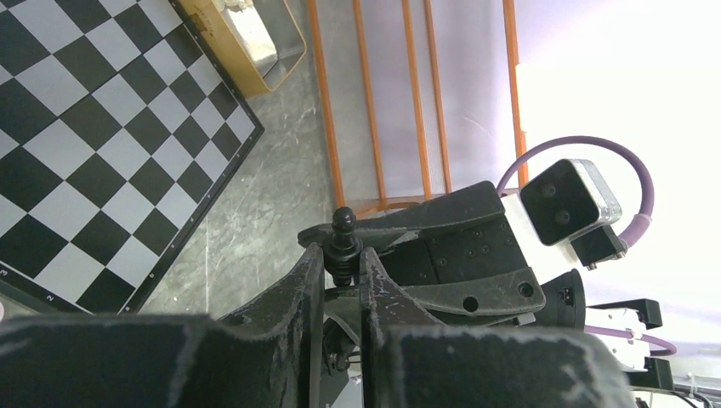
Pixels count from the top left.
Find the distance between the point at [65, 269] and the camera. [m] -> 0.259m
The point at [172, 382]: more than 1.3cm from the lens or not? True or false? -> True
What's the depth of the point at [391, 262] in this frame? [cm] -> 22.3cm
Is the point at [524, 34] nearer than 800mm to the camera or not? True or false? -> True
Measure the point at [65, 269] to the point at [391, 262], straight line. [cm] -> 23.3cm
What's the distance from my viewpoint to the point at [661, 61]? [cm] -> 58.0cm
